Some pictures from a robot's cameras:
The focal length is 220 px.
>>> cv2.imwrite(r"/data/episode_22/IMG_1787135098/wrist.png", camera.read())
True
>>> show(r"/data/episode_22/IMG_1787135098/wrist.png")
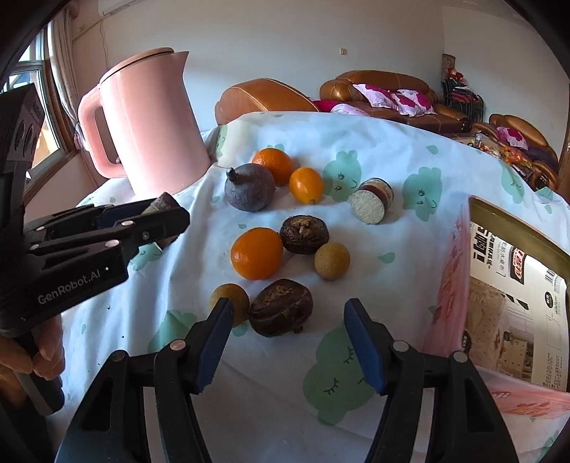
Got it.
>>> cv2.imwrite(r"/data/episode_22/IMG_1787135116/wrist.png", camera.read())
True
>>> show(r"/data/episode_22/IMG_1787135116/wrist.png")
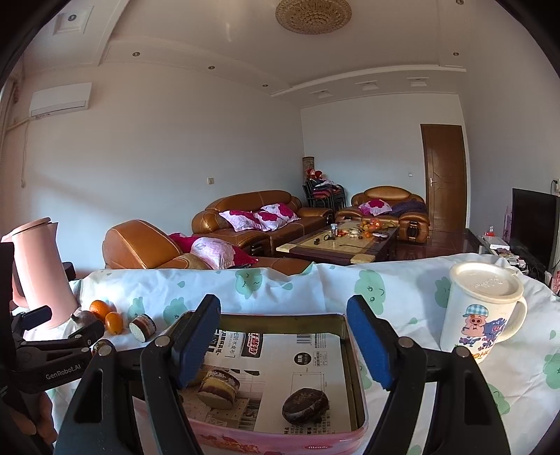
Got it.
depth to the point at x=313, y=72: 110.1 inches
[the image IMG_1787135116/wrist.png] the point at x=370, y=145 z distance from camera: 148.9 inches
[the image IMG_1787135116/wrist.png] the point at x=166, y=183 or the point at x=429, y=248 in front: the point at x=166, y=183
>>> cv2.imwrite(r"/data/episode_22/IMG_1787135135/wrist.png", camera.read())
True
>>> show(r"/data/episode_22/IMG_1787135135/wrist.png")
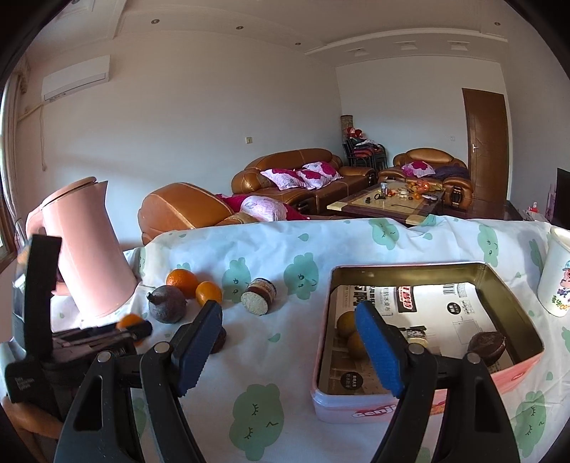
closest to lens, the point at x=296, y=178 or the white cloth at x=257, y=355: the white cloth at x=257, y=355
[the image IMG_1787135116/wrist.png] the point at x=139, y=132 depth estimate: 73.6 inches
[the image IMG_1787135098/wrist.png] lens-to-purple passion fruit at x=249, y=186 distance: 7.6 inches
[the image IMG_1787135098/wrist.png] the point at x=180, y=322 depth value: 5.3 inches
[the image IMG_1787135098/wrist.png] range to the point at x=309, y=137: 9.6 inches
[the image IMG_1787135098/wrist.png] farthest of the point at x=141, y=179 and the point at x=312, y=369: the point at x=141, y=179
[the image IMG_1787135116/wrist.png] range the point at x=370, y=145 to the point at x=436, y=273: 170.0 inches
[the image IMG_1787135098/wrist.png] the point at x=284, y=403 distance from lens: 3.9 inches
